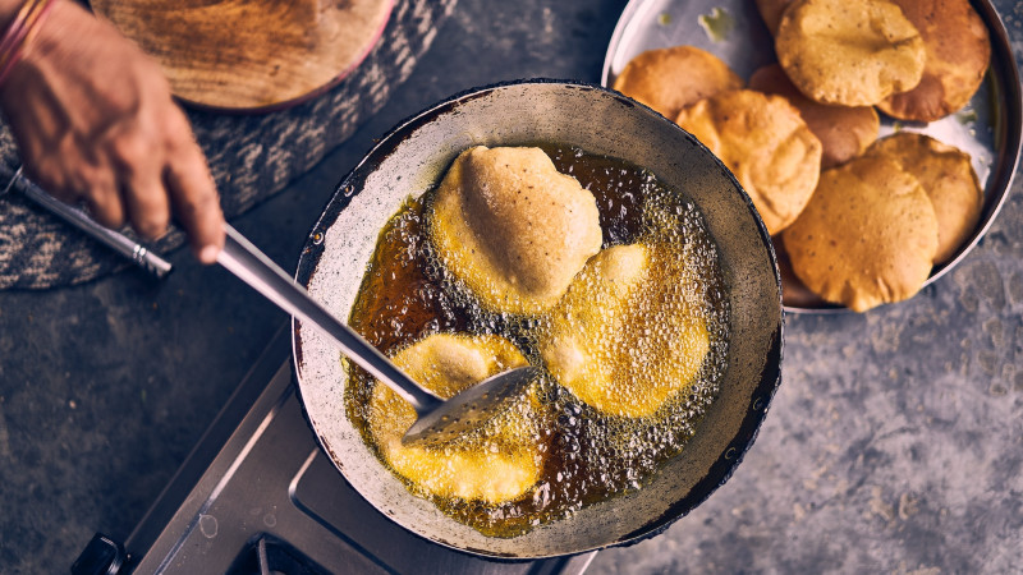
Operator: Hey, how wide's the golden fried bread @ (x=513, y=228)?
Robot: Roughly 105 mm.
Operator: What's the camera depth reading for the golden fried bread @ (x=513, y=228)?
Robot: Maybe 569 mm.
Operator: In the real world, how wide is the black frying pan @ (x=590, y=134)?
Robot: Approximately 308 mm.
